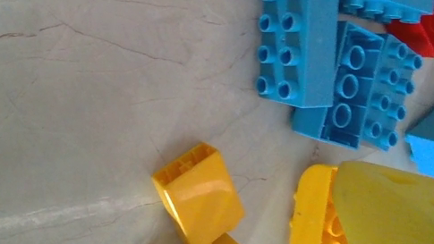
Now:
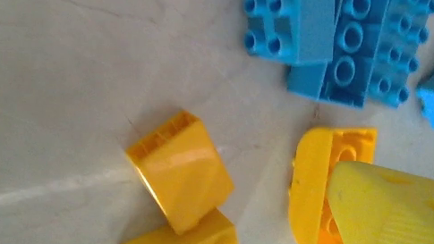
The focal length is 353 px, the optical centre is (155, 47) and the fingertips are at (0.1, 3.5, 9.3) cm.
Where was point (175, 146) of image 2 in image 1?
[196, 173]
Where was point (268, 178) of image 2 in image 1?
[272, 209]
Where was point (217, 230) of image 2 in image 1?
out of view
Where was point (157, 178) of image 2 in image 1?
[179, 201]
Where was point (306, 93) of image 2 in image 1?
[308, 133]
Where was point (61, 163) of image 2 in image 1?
[97, 183]
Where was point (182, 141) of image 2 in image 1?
[201, 169]
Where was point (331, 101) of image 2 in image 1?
[330, 141]
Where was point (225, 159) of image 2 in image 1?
[237, 188]
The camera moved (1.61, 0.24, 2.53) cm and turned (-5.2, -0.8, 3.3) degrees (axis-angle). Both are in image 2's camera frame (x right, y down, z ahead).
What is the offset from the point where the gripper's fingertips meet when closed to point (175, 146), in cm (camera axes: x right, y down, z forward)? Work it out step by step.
Match in image 1: (196, 173)
Lens distortion: small
With the camera's turn undone = (196, 173) rotated by (5.2, 0.8, -3.3) degrees = (206, 136)
Disparity in x = 206 - 175 = 31 px
Pixels from centre = 206 - 155 = 51 px
Depth = (focal length * move right - pixels from centre * move ahead) / disparity = (353 * 1.61 - 51 * 2.53) / 31 = (568.33 - 129.03) / 31 = 439.3 / 31 = 14.2 cm
Right of the camera = (x - centre x) * depth / focal length = (175 - 155) * 14.2 / 353 = 0.8 cm
Down from the camera = (y - centre y) * depth / focal length = (146 - 47) * 14.2 / 353 = 4.0 cm
Offset = (right, down, depth) - fingertips = (0.8, 4.0, 14.2) - (0.1, 3.5, 9.3) = (0.7, 0.5, 4.9) cm
Is that point where the fingertips would close? no
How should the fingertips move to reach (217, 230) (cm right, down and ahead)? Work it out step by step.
Match in image 1: out of view, so can't triangulate
Estimated depth: about 14.5 cm
Right of the camera = (x - centre x) * depth / focal length = (217 - 155) * 14.5 / 353 = 2.5 cm
Down from the camera = (y - centre y) * depth / focal length = (230 - 47) * 14.5 / 353 = 7.5 cm
Offset = (right, down, depth) - fingertips = (2.5, 7.5, 14.5) - (0.1, 3.5, 9.3) = (2.4, 4.0, 5.2) cm
Is that point where the fingertips would close? no
